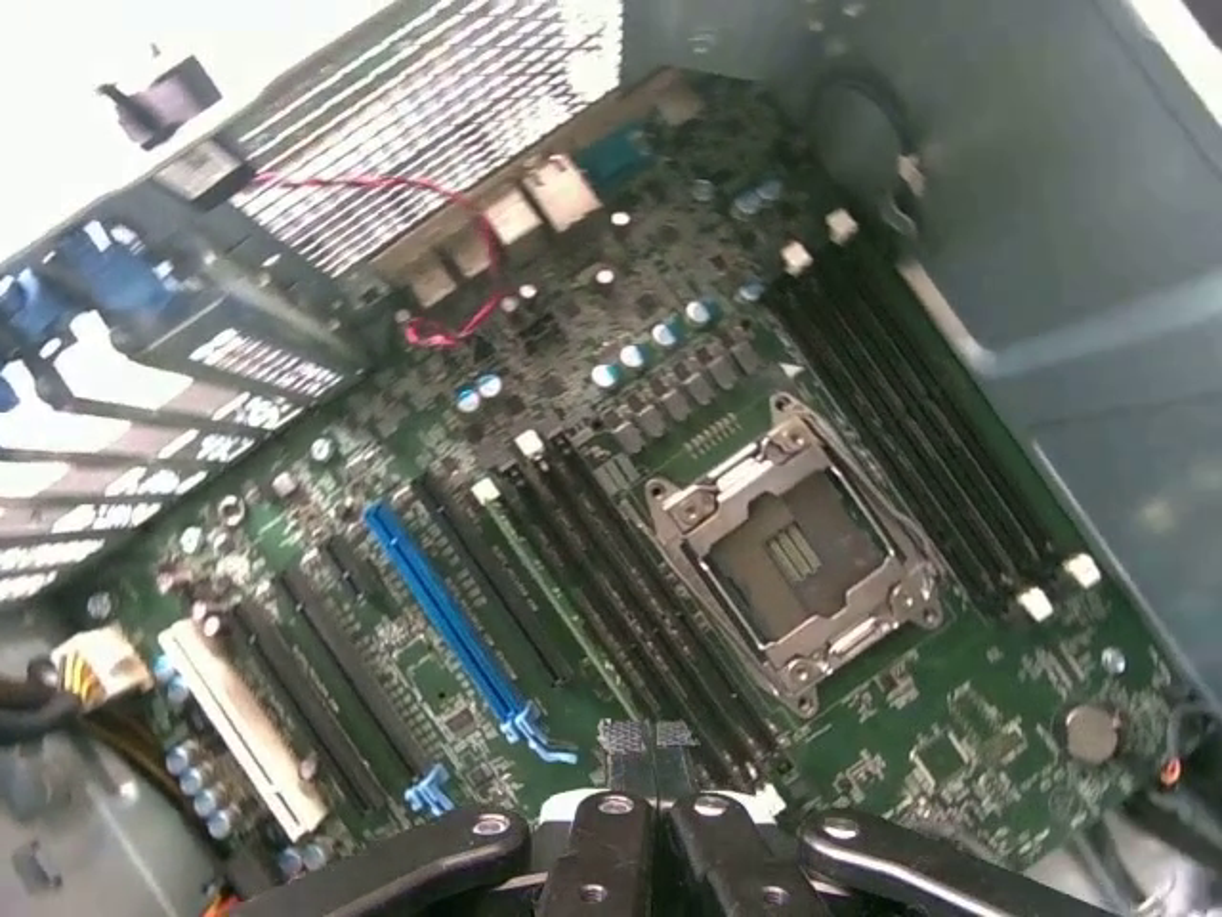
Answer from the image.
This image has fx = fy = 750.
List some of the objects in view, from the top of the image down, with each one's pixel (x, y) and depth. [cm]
1. red wire: [422, 333], 28.1 cm
2. green motherboard: [713, 470], 27.6 cm
3. silver CPU socket: [789, 545], 27.8 cm

